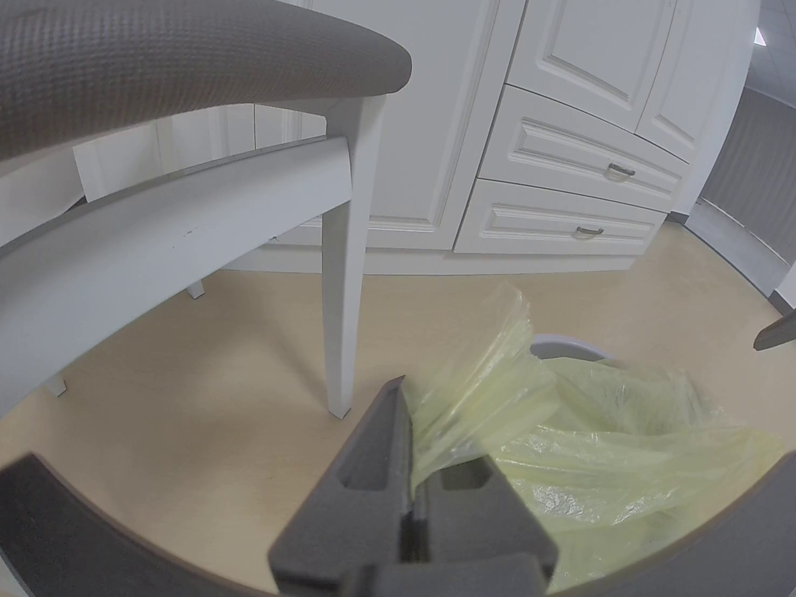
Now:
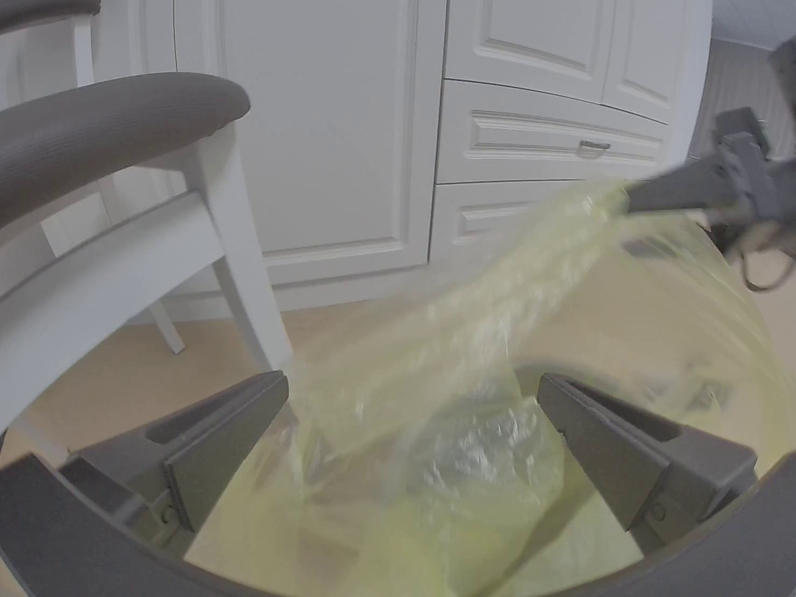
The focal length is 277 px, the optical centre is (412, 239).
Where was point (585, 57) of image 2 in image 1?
[629, 88]
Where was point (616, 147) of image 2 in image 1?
[639, 175]
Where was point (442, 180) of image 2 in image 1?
[483, 175]
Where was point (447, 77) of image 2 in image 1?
[508, 83]
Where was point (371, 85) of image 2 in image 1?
[440, 75]
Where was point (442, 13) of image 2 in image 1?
[516, 23]
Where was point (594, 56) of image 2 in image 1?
[637, 88]
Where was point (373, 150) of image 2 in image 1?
[428, 136]
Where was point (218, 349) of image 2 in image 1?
[238, 300]
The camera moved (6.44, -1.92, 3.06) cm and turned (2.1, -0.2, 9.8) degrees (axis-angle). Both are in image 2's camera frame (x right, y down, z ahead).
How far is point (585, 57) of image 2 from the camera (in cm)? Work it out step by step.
Match in image 1: (629, 88)
Lens distortion: too large to triangulate
Depth ≈ 45.0 cm
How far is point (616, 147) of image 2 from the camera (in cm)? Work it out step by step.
Match in image 1: (639, 175)
Lens distortion: too large to triangulate
Depth ≈ 59.0 cm
